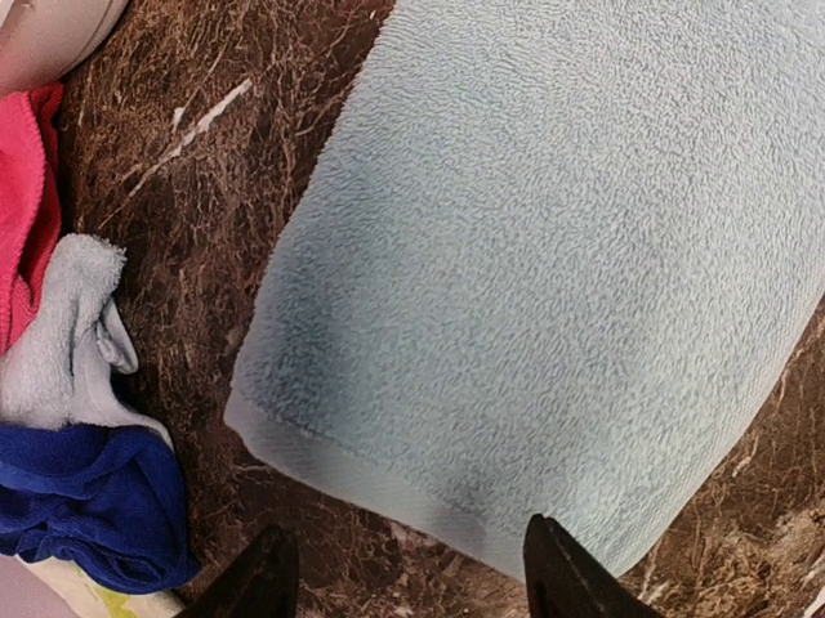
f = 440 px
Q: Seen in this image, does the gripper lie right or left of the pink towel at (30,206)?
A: right
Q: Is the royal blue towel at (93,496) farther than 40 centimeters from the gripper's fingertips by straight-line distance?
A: no
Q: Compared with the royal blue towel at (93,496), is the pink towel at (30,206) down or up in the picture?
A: up
